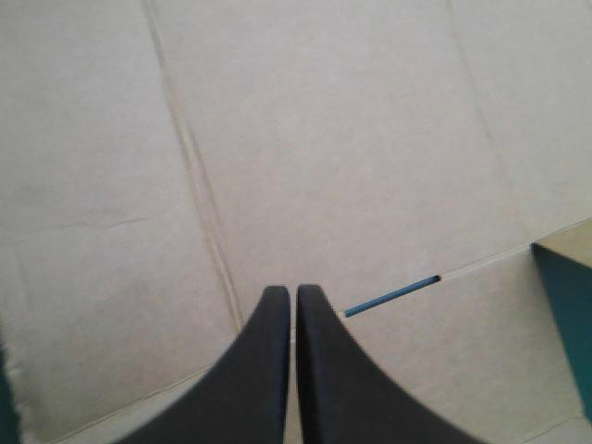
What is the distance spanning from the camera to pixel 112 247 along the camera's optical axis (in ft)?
0.781

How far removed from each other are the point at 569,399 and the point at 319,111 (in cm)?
22.1

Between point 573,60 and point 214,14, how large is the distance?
22.3 centimetres

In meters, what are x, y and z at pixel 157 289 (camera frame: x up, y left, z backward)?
(-0.047, 0.070, -0.239)

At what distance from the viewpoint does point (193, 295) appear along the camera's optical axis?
241 millimetres

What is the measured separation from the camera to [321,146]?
0.260 m

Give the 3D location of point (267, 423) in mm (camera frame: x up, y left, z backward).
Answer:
(-30, 3, -62)

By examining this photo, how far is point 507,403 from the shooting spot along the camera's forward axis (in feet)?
0.860

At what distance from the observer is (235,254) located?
247 millimetres

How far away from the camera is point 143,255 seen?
0.240 metres

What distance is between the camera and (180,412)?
65 millimetres

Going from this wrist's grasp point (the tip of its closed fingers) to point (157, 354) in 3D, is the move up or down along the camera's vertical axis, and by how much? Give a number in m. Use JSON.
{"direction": "down", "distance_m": 0.048}

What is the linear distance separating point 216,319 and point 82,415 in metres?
0.079

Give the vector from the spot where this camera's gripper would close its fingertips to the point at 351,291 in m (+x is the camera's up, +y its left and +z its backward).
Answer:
(-0.020, -0.032, -0.134)

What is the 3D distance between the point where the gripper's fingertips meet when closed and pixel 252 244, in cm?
13.1

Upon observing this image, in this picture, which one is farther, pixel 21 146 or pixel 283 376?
pixel 21 146

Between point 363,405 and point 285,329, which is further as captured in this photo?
point 285,329

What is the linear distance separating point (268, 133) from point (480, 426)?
0.666 ft

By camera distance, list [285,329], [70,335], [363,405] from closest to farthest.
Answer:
[363,405]
[285,329]
[70,335]

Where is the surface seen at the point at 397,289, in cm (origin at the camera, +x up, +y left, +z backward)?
(-5.1, -5.9, -25.9)

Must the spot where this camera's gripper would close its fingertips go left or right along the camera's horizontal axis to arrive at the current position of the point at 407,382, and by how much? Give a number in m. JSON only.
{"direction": "right", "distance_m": 0.062}

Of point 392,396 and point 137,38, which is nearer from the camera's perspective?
point 392,396

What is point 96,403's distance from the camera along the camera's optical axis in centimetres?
23.1

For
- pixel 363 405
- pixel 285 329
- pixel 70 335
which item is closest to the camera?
pixel 363 405

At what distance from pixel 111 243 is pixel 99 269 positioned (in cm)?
1.4

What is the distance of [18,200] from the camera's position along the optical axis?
23.4cm
